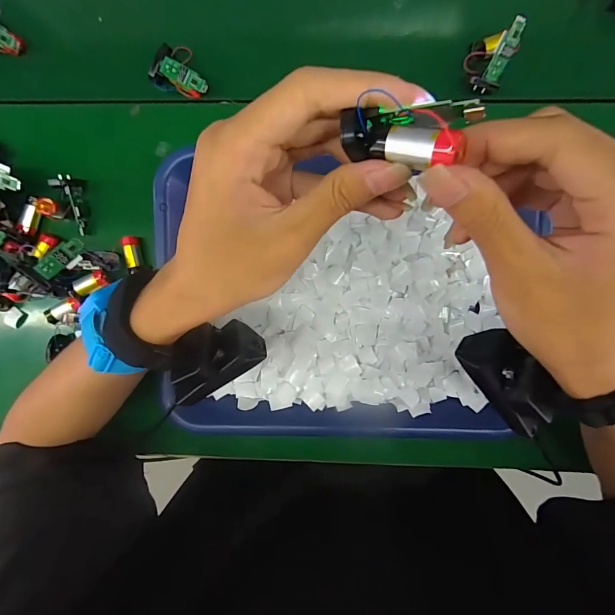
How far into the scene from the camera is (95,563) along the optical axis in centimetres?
22.5

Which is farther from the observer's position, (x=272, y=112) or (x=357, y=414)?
(x=357, y=414)

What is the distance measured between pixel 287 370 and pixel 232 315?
0.242ft

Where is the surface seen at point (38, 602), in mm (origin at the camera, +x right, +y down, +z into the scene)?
(-146, 161, 202)

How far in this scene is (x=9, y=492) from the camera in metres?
0.256

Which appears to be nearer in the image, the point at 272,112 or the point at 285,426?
the point at 272,112

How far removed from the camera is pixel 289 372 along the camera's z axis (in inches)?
13.50

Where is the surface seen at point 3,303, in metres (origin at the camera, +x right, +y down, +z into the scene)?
(-0.293, -0.003, 0.366)

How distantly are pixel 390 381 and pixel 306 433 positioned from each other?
9.1 cm

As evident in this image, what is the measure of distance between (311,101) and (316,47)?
0.744 m

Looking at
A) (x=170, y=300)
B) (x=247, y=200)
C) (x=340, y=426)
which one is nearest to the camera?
(x=247, y=200)

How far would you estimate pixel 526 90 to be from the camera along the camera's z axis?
405mm

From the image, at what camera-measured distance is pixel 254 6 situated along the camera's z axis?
0.659m

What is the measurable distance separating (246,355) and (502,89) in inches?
16.79

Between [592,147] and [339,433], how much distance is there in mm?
273

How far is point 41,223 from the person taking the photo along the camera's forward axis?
37.2 cm

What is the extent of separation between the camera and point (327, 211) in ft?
0.537

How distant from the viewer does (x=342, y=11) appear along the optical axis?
28.28 inches

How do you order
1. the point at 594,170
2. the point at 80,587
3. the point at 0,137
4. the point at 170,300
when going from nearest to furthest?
the point at 594,170 → the point at 170,300 → the point at 80,587 → the point at 0,137

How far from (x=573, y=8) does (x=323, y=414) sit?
1.467 feet

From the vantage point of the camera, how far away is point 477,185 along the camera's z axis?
135 mm

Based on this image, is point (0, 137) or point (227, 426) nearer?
point (227, 426)

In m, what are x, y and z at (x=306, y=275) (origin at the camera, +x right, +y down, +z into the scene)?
(0.000, -0.028, 0.339)
